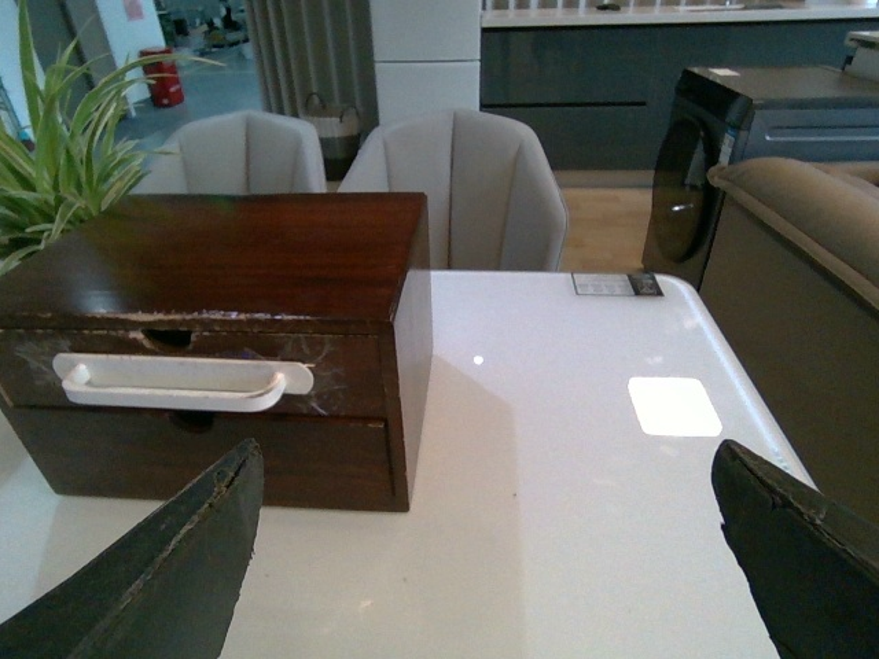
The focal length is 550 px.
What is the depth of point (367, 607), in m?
0.435
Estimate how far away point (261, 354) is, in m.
0.404
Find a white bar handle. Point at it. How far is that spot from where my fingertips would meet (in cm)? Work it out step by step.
Where the fingertips would meet: pixel (482, 458), depth ≈ 10.0 cm
White bar handle: pixel (114, 380), depth ≈ 41.3 cm
Ahead = object depth − fingertip depth = 41.3 − 10.0 = 31.3 cm
Right of the fingertips ≈ -25.6 cm
Down from the fingertips ≈ 1.2 cm
Straight-line distance = √(ahead² + right² + down²) = √(31.3² + (-25.6)² + 1.2²) = 40.5 cm
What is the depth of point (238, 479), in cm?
8.7
